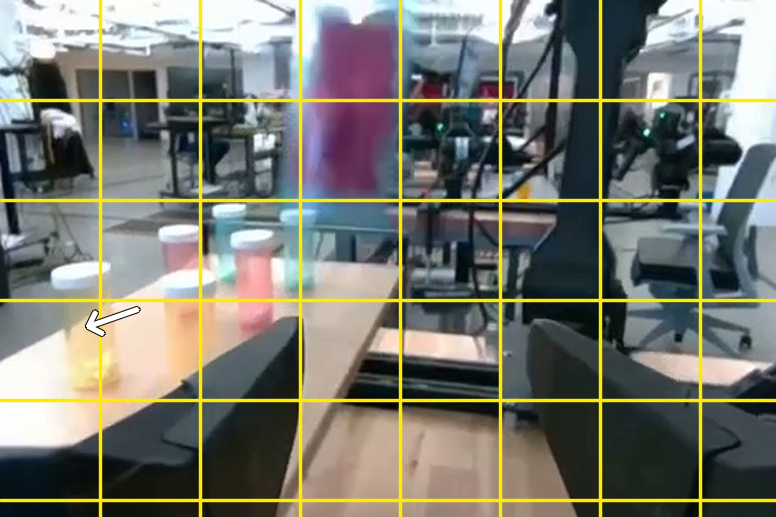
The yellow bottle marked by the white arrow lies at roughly 267 mm from the camera.
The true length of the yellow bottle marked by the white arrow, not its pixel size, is 65 mm.
